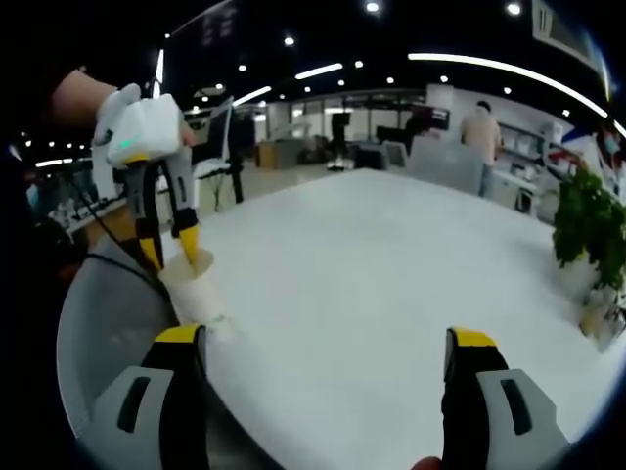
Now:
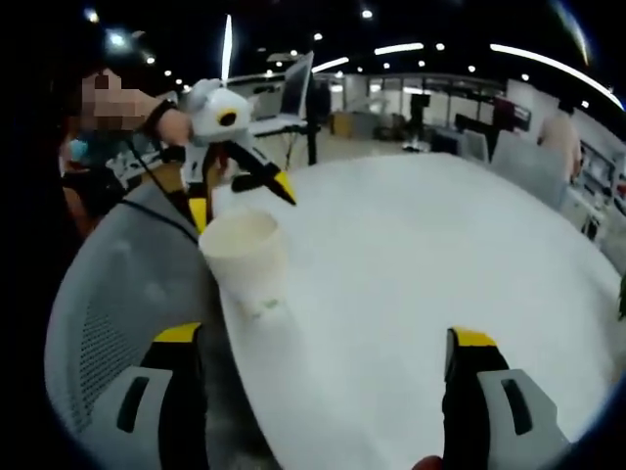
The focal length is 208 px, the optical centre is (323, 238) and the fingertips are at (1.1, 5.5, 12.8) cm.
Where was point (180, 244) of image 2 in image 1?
[141, 290]
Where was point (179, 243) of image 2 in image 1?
[140, 288]
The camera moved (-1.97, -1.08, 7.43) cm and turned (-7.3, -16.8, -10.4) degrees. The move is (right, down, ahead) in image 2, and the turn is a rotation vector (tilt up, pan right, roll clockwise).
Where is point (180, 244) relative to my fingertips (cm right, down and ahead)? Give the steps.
Same point in image 1: (141, 290)
Lens distortion: too large to triangulate
Estimated depth ≈ 25.4 cm
Right of the camera ≈ -21.0 cm
Down from the camera ≈ 0.9 cm
From the fingertips = (right, down, depth) - fingertips = (-21.0, 0.9, 25.4) - (1.1, 5.5, 12.8) = (-22.1, -4.6, 12.6) cm
Between the fingers? no
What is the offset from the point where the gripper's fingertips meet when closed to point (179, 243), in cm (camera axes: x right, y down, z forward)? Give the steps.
Same point in image 1: (140, 288)
Lens distortion: too large to triangulate
Estimated depth ≈ 25.2 cm
Right of the camera ≈ -21.1 cm
Down from the camera ≈ 0.8 cm
From the fingertips = (right, down, depth) - fingertips = (-21.1, 0.8, 25.2) - (1.1, 5.5, 12.8) = (-22.2, -4.7, 12.4) cm
Between the fingers? no
